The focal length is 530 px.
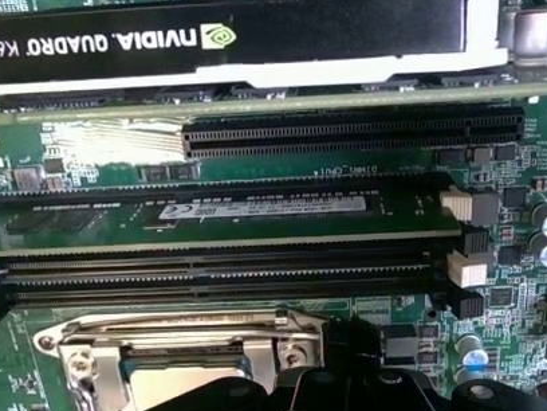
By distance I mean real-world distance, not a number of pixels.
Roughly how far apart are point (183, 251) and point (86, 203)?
0.031 metres

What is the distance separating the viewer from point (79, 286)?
6.74 inches

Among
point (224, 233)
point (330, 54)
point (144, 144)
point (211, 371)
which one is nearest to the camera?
point (330, 54)

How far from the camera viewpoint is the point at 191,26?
7.1 centimetres

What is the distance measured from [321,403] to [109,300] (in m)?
0.093

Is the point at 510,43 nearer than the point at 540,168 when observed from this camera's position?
Yes

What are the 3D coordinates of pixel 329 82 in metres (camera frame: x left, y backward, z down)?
(-0.008, -0.072, -0.017)

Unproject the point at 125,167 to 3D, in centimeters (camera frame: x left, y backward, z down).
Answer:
(4.3, -15.7, -1.1)

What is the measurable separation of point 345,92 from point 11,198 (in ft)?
0.408

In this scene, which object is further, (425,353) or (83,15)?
(425,353)

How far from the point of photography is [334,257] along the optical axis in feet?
0.515

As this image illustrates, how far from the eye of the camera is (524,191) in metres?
0.149

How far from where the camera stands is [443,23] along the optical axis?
69 millimetres

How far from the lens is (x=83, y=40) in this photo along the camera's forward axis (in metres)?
0.073

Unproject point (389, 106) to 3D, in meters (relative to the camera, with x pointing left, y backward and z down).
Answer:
(-0.031, -0.140, -0.027)

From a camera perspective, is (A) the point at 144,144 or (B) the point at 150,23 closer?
(B) the point at 150,23

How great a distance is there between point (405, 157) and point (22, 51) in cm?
10.5

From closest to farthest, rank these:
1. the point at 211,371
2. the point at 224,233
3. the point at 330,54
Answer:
the point at 330,54
the point at 224,233
the point at 211,371

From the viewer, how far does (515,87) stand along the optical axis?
0.069 metres

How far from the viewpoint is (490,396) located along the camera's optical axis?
0.099 metres

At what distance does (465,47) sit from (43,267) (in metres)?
0.143

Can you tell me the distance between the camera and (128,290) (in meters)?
0.168
